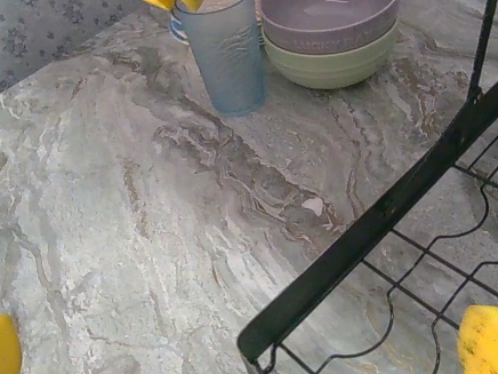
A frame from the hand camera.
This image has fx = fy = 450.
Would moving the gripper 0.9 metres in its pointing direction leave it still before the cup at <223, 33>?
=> No.
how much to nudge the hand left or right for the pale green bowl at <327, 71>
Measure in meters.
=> 0.101 metres right.
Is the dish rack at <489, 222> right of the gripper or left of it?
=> Right.
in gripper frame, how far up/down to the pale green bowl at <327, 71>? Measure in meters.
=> 0.043 metres down.
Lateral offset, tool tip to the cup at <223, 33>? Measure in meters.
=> 0.010 metres left.
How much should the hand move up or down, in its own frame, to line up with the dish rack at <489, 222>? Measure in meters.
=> 0.132 metres down.
